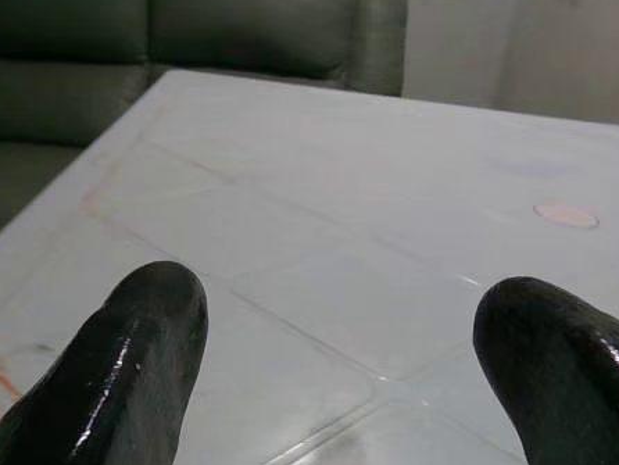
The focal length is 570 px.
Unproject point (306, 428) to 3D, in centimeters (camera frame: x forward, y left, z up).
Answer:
(21.3, 0.1, -7.4)

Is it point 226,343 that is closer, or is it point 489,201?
point 226,343

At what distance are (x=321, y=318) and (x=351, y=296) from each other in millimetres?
30

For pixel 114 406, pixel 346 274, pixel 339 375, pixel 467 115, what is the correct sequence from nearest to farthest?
pixel 114 406
pixel 339 375
pixel 346 274
pixel 467 115

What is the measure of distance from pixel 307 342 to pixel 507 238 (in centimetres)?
20.2

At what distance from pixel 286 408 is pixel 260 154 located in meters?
0.322

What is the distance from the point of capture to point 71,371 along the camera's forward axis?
0.216 feet

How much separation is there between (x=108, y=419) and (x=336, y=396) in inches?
7.07

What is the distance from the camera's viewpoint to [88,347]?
0.070 meters

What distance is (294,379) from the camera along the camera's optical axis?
23.7 cm

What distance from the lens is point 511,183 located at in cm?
51.3

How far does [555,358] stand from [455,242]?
0.310 m

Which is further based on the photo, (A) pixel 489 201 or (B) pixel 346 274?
(A) pixel 489 201

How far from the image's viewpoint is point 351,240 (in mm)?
366

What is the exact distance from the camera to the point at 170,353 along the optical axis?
80mm

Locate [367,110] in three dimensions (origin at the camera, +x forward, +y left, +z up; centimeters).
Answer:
(78.8, -8.0, 16.9)

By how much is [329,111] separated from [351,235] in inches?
16.49

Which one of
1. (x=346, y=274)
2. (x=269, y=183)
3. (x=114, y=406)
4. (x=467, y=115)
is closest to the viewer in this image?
(x=114, y=406)

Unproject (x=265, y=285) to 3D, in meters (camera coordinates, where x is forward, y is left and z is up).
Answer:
(0.305, 0.024, -0.028)

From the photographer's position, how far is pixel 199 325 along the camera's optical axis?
96 mm

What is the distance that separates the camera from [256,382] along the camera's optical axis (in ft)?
0.764

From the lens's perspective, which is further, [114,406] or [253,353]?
[253,353]

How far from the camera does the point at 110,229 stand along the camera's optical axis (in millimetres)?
343
